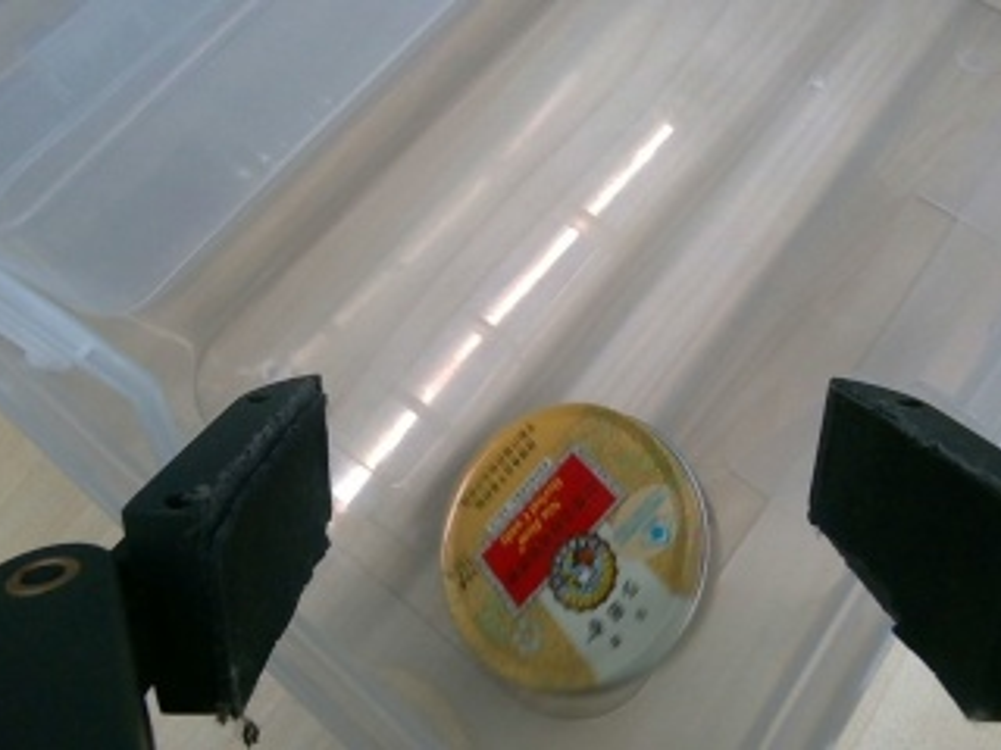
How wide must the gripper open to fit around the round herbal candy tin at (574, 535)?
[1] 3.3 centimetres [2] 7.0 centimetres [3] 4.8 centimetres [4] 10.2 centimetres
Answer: 2
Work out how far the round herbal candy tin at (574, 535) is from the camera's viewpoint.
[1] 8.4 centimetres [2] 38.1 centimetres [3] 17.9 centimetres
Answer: 3
